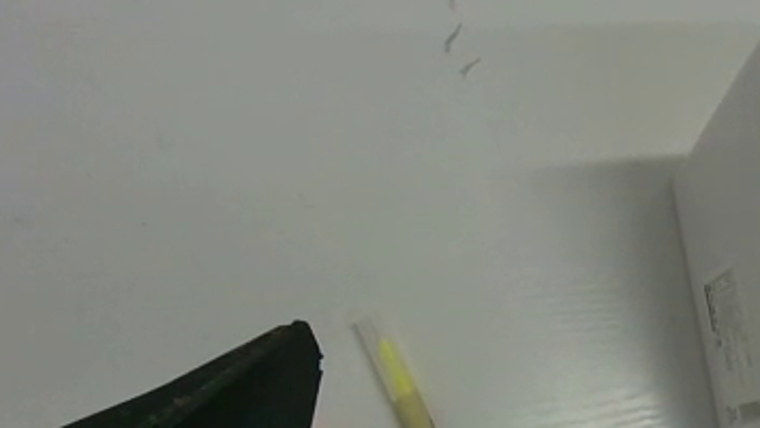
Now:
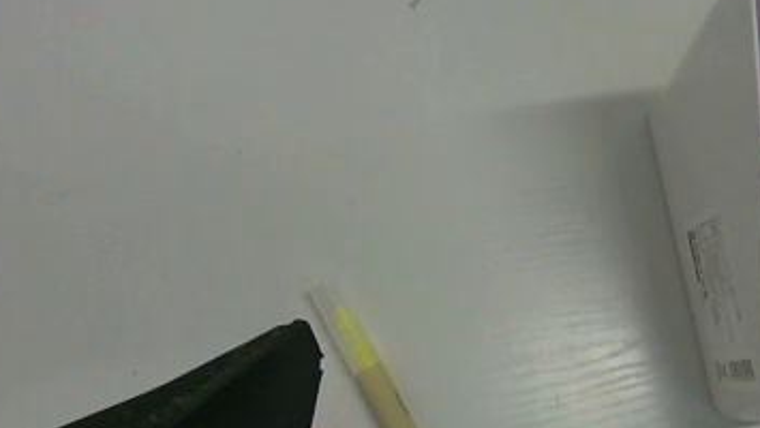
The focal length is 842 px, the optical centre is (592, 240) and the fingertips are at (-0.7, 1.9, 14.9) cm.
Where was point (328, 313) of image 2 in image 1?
[372, 343]
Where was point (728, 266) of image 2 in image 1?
[741, 314]
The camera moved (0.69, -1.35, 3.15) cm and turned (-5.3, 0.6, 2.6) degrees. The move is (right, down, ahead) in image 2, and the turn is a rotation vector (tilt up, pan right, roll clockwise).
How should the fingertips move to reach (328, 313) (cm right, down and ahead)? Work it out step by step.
Same point in image 1: (372, 343)
Lens distortion: small
Corrected for the turn = (372, 343) rotated by (5.3, -0.6, -2.6) degrees = (367, 275)
Shift in x = 367 - 328 = 39 px
Pixels from centre = 367 - 592 = -225 px
Depth = (focal length * move right - pixels from centre * move ahead) / shift = (842 * 0.69 - (-225) * 3.15) / 39 = (580.98 - (-708.75)) / 39 = 1289.73 / 39 = 33.1 cm
Right of the camera = (x - centre x) * depth / focal length = (328 - 592) * 33.1 / 842 = -10.4 cm
Down from the camera = (y - centre y) * depth / focal length = (313 - 240) * 33.1 / 842 = 2.9 cm
Offset = (right, down, depth) - fingertips = (-10.4, 2.9, 33.1) - (-0.7, 1.9, 14.9) = (-9.7, 1.0, 18.2) cm
Would closing now pinch that exact spot? no
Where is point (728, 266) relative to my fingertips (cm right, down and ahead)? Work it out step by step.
Same point in image 1: (741, 314)
Lens distortion: small
Corrected for the turn = (741, 314) rotated by (5.3, -0.6, -2.6) degrees = (733, 229)
Shift in y = 229 - 266 = -37 px
Pixels from centre = 229 - 240 = -11 px
Depth = (focal length * move down - pixels from centre * move ahead) / shift = (842 * (-1.35) - (-11) * 3.15) / (-37) = (-1136.7 - (-34.65)) / (-37) = -1102.05 / (-37) = 29.8 cm
Right of the camera = (x - centre x) * depth / focal length = (728 - 592) * 29.8 / 842 = 4.8 cm
Down from the camera = (y - centre y) * depth / focal length = (266 - 240) * 29.8 / 842 = 0.9 cm
Offset = (right, down, depth) - fingertips = (4.8, 0.9, 29.8) - (-0.7, 1.9, 14.9) = (5.5, -1.0, 14.9) cm
Would closing now pinch that exact spot? no
